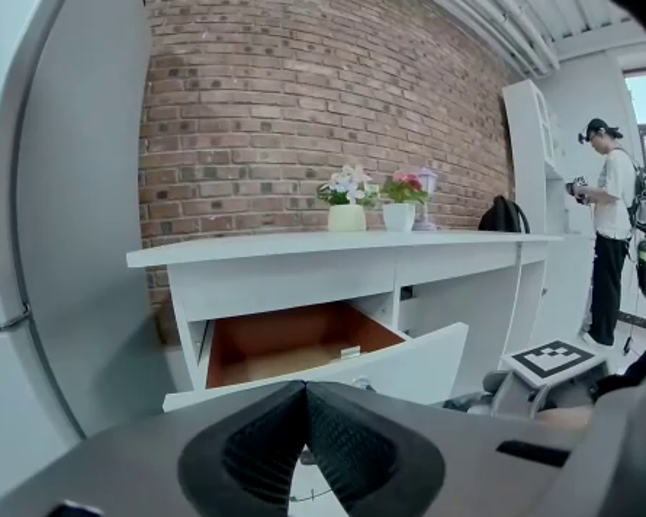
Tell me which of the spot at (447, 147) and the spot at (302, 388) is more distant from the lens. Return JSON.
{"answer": "spot at (447, 147)"}
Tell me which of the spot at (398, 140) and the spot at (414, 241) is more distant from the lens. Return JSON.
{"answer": "spot at (398, 140)"}
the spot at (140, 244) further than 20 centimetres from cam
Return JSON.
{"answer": true}
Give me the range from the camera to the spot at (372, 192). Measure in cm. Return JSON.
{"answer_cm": 67.3}
